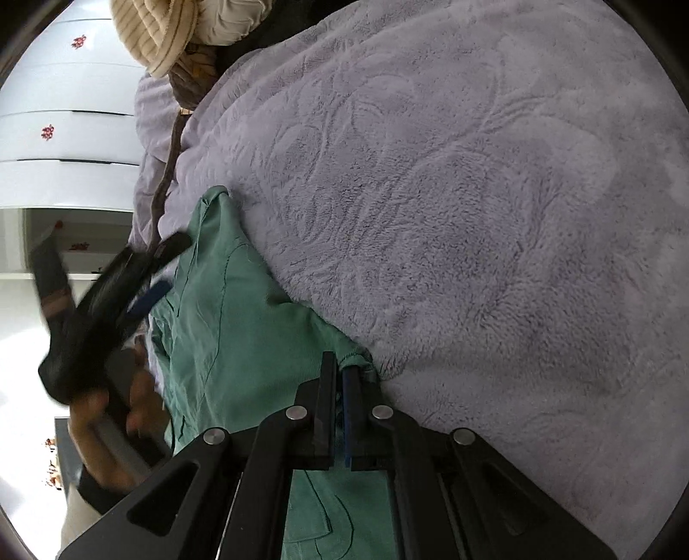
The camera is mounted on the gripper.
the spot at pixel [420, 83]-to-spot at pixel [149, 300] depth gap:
70 mm
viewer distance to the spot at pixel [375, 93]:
95 mm
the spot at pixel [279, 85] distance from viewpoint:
157 mm
